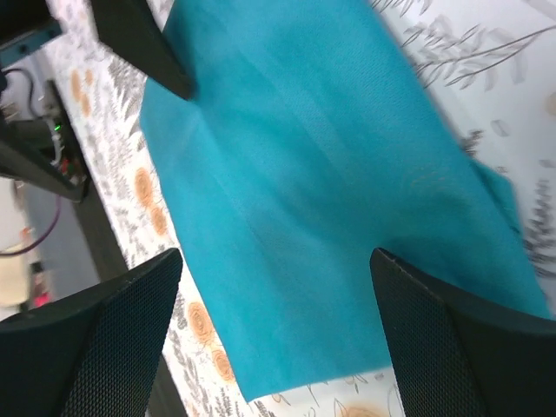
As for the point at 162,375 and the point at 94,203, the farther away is the point at 94,203.
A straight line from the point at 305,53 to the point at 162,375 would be 37.7 centimetres long.
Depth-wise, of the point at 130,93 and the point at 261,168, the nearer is the point at 261,168.
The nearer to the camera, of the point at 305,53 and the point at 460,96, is the point at 460,96.
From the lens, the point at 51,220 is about 66.7 centimetres away.
